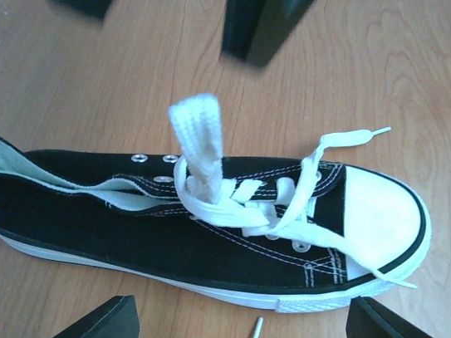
Query: right of the claw: the shoe near (280, 234)?
Result: yes
Query: find the forward offset of the shoe near (280, 234) from the fingertips along the gripper's pointing direction
No need to be exact.
Result: ~6 centimetres
